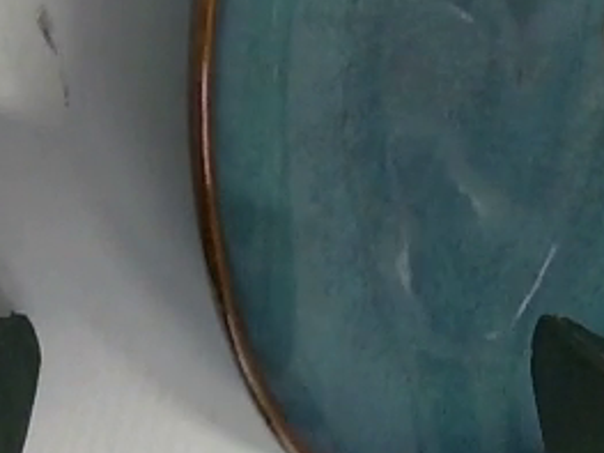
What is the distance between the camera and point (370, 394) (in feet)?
0.626

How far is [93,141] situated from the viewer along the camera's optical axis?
0.493 ft

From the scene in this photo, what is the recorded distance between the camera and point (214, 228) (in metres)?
0.135

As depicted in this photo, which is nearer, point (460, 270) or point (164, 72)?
point (164, 72)

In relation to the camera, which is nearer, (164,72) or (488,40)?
(164,72)

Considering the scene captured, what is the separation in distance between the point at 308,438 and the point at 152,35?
77 mm

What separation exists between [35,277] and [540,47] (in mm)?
141

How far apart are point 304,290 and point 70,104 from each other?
0.057 m

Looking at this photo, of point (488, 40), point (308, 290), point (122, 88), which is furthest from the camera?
point (488, 40)

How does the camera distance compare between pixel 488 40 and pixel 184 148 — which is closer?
pixel 184 148

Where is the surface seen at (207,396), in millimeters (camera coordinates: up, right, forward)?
(-34, -19, 182)

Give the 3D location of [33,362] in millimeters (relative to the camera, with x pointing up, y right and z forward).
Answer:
(-22, -44, 146)

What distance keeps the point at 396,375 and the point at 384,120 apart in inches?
2.21

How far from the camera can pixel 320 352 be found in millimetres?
176

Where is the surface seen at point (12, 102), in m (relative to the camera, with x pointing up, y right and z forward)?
(0.019, -0.045, 0.138)

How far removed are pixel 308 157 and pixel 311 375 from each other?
0.042 metres

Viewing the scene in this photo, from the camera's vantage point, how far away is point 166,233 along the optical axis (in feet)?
0.543

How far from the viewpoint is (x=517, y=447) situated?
0.754ft

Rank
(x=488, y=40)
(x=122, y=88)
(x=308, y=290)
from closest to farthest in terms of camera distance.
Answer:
1. (x=122, y=88)
2. (x=308, y=290)
3. (x=488, y=40)

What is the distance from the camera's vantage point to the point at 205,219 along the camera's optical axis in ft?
0.440

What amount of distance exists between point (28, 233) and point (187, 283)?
36 mm

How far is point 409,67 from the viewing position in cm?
19.3

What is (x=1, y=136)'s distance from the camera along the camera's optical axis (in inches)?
5.44
